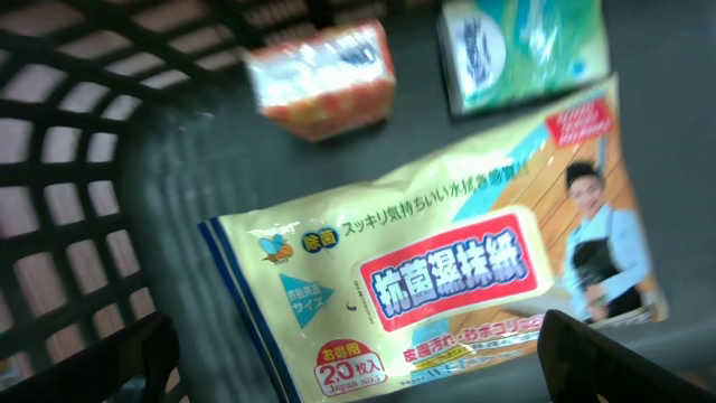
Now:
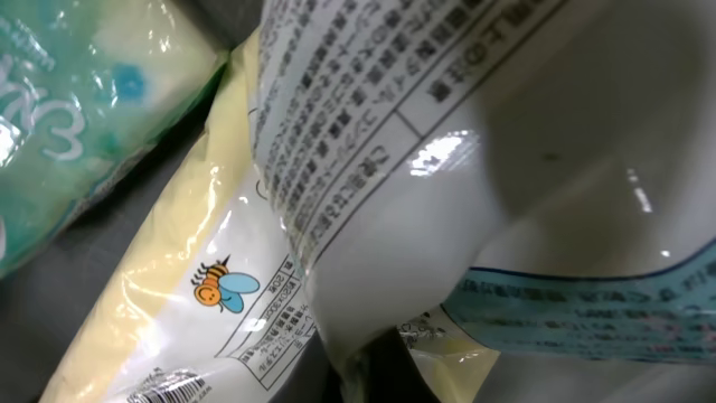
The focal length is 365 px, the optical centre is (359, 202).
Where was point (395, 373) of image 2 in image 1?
on the gripper
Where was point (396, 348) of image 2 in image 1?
on the gripper
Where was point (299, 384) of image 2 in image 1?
on the gripper
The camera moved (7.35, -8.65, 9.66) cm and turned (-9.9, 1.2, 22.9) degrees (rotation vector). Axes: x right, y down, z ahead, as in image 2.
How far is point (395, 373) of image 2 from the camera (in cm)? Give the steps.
Match in image 1: it moves with the camera, so can't triangulate
Estimated depth ~ 6.3 cm
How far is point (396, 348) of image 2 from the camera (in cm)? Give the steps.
Match in image 1: it moves with the camera, so can't triangulate
Estimated depth ~ 7.1 cm
